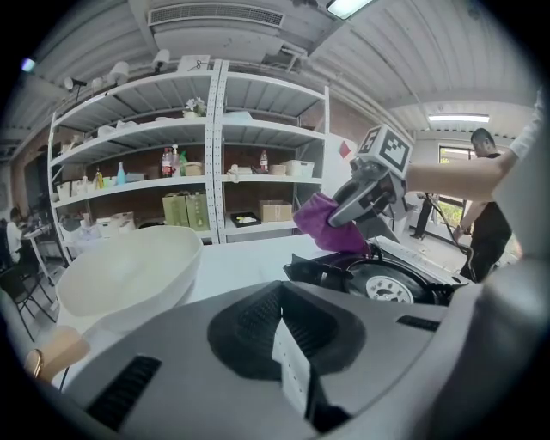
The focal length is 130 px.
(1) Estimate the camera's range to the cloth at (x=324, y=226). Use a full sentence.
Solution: The distance from the camera to the cloth at (x=324, y=226) is 8.7 in.
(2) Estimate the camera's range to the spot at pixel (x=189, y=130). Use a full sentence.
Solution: The distance from the camera to the spot at pixel (x=189, y=130) is 31.4 in.
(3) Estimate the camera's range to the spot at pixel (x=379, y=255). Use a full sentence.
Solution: The distance from the camera to the spot at pixel (x=379, y=255) is 7.5 in.
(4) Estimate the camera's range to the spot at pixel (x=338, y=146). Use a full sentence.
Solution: The distance from the camera to the spot at pixel (x=338, y=146) is 47.9 in.
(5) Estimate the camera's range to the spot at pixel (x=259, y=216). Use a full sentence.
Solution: The distance from the camera to the spot at pixel (x=259, y=216) is 50.6 in.
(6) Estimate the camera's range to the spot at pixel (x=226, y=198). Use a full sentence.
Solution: The distance from the camera to the spot at pixel (x=226, y=198) is 60.1 in.
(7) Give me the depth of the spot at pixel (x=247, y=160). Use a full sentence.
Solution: The z-distance from the camera to the spot at pixel (x=247, y=160) is 58.8 in.
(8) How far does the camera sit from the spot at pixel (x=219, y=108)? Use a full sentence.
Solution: The scene depth at the spot at pixel (x=219, y=108) is 28.3 in.
